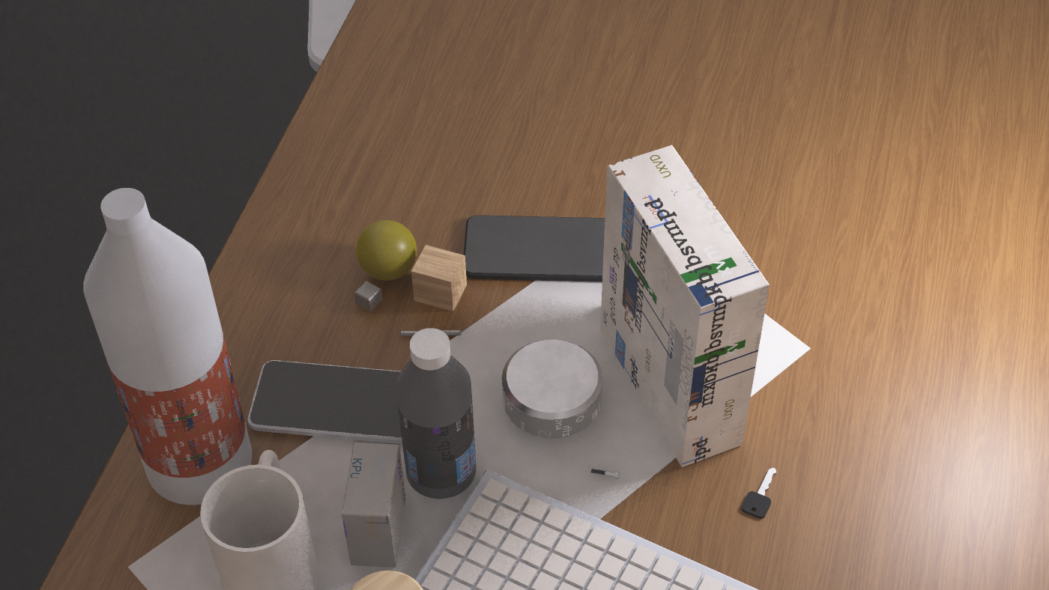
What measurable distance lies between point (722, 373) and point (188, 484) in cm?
43.4

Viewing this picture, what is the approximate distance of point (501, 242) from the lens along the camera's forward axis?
1457mm

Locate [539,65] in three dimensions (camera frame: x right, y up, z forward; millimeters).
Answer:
(15, 237, 1626)

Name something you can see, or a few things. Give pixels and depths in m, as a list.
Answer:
- can (552, 388): 1.315 m
- key (759, 499): 1.282 m

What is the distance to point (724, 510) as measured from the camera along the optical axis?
127.9cm

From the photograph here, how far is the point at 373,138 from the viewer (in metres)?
1.56

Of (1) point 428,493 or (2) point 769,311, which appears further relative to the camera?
(2) point 769,311

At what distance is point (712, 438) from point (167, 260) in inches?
18.33

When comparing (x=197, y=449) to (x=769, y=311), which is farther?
(x=769, y=311)

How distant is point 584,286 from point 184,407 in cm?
40.5

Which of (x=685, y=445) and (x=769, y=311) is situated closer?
(x=685, y=445)

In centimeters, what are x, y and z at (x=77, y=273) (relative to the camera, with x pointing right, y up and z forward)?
(-74.8, 3.6, 264.4)

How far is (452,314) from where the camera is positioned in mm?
1413

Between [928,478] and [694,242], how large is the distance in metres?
0.30

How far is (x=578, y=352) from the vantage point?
1339 millimetres

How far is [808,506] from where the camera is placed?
128.0 centimetres

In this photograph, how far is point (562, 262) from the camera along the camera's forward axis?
4.725 ft

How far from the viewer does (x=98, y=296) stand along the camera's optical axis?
43.75 inches
